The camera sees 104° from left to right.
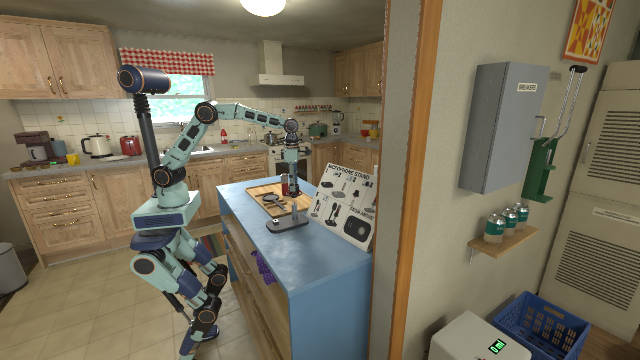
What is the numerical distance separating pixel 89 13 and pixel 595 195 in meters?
3.971

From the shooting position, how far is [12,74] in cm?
206.6

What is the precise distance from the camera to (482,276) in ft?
4.233

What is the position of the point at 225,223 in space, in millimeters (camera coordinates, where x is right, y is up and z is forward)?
(-653, -300, 1738)

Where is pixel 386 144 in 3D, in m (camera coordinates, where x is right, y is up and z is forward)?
(0.212, 0.113, 0.803)

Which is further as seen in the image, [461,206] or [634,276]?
[634,276]

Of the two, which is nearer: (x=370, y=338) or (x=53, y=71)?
(x=370, y=338)

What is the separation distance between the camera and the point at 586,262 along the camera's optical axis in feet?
5.367

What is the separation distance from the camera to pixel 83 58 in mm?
2256

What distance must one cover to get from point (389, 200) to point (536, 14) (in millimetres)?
887

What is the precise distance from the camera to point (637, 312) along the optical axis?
148.3 cm

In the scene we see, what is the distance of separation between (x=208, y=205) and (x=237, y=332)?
1.634m

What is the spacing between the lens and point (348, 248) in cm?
102.7

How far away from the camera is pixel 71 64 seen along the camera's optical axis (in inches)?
87.67

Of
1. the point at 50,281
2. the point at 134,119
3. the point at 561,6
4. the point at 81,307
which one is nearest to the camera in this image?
the point at 561,6

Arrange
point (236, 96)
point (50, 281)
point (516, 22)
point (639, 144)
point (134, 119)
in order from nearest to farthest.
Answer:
point (516, 22), point (639, 144), point (50, 281), point (134, 119), point (236, 96)

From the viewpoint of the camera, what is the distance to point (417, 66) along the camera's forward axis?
2.176 ft

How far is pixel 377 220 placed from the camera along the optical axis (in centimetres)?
90.2

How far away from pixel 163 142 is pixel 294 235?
267.2 cm

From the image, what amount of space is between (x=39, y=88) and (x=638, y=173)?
430.7 centimetres

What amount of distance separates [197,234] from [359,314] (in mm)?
2404

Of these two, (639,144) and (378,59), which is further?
(378,59)

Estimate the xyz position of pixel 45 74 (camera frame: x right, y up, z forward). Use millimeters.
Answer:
(-2357, 906, 2160)
